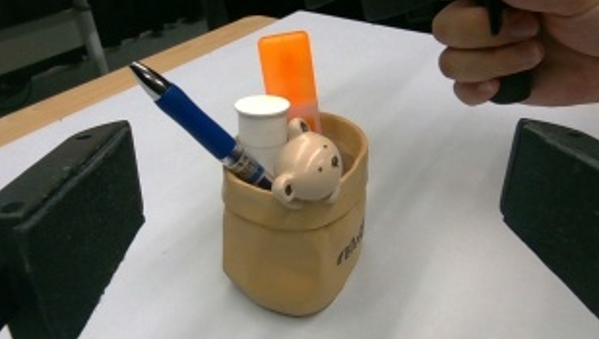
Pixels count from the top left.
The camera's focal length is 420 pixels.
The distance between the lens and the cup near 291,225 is 19 centimetres.
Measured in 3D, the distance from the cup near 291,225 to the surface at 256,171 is 3 centimetres.
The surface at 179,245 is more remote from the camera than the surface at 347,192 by 7 centimetres.
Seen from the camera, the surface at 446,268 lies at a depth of 24 centimetres.
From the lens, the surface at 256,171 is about 19 centimetres away.
